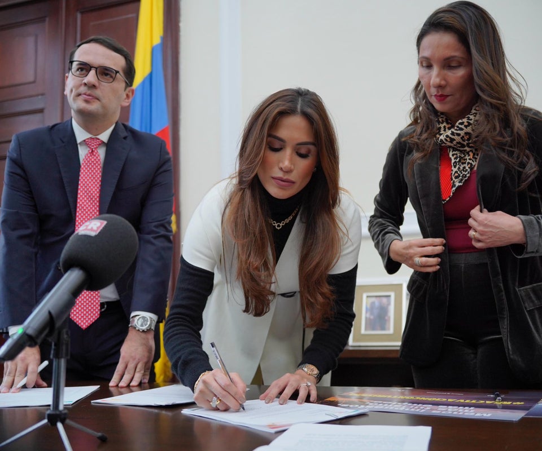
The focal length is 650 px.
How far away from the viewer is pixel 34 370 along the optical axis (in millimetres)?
1731

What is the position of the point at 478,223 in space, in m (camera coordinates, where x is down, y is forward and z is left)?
(0.00, 1.55, -0.50)

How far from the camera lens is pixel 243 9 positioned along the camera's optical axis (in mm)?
4062

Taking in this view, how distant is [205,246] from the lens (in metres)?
1.68

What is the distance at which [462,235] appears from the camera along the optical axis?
5.57 ft

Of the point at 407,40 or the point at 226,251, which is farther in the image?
the point at 407,40

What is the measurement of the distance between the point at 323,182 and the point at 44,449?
42.4 inches

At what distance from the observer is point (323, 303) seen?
5.52 ft

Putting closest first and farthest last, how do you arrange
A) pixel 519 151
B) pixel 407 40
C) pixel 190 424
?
pixel 190 424 → pixel 519 151 → pixel 407 40

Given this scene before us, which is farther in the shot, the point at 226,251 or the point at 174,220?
the point at 174,220

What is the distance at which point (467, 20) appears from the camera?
1667mm

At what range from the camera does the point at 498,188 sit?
5.36 feet

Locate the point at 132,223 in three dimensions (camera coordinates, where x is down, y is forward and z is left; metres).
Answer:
(-0.01, 2.07, 0.44)

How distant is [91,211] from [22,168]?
0.27m

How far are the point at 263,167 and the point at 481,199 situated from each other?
0.56 meters

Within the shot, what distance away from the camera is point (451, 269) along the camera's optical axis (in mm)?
1694

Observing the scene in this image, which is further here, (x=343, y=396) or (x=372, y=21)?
(x=372, y=21)

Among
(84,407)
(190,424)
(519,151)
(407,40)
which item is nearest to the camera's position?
(190,424)

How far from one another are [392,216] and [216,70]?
245 cm

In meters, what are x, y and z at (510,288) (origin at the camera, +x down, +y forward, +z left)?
(0.16, 1.60, -0.59)

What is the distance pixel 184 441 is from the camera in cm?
99

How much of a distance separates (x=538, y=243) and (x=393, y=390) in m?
0.48

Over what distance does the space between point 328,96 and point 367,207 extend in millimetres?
703
